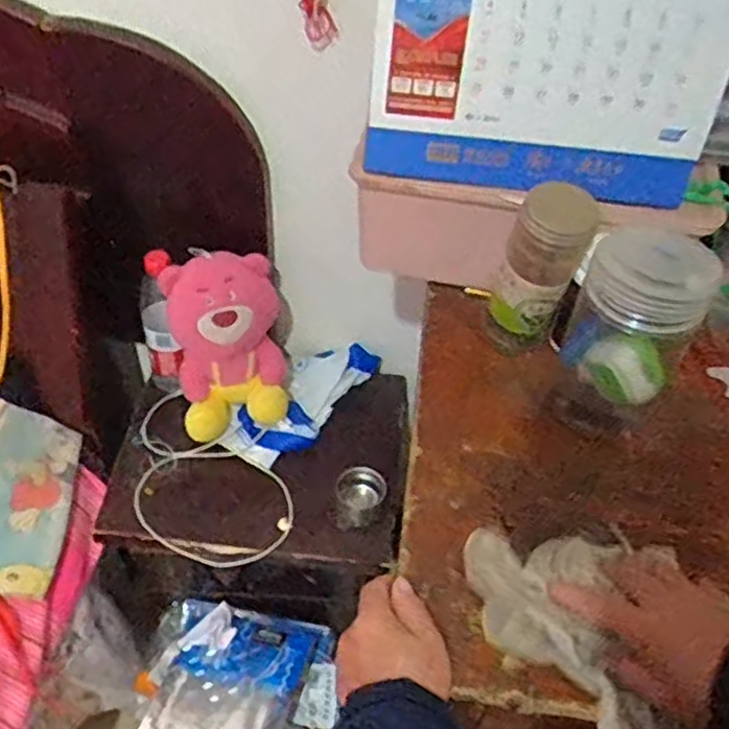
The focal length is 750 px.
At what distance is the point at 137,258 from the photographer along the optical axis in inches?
38.97

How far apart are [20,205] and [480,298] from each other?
23.27 inches

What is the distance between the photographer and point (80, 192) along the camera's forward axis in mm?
939

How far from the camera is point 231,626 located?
1.025m

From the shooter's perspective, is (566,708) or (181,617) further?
(181,617)

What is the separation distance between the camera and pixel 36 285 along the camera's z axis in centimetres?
98.3

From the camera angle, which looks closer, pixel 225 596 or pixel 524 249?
pixel 524 249

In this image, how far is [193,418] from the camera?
1.047m

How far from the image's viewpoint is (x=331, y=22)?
2.563 feet

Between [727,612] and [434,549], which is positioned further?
[434,549]

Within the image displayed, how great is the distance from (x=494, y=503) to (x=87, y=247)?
66.2cm

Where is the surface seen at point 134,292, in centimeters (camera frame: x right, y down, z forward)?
(-31.1, -9.6, 101.7)

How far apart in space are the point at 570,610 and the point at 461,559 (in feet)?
0.291

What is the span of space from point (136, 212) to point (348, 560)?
514 millimetres

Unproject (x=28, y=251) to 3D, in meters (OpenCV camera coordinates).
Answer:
(-0.429, -0.144, 0.959)

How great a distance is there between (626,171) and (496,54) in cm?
14.0

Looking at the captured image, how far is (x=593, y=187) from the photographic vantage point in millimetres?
626

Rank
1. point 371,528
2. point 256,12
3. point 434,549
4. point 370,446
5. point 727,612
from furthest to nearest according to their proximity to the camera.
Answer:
point 370,446 → point 371,528 → point 256,12 → point 434,549 → point 727,612

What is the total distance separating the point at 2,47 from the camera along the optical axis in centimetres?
82.1

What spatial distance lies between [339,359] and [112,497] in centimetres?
37.6

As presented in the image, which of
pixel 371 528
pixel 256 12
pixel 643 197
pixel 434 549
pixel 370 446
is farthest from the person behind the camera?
pixel 370 446

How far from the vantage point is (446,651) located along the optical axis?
18.63 inches

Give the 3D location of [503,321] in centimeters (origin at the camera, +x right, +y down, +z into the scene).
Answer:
(11.9, -3.7, 65.3)
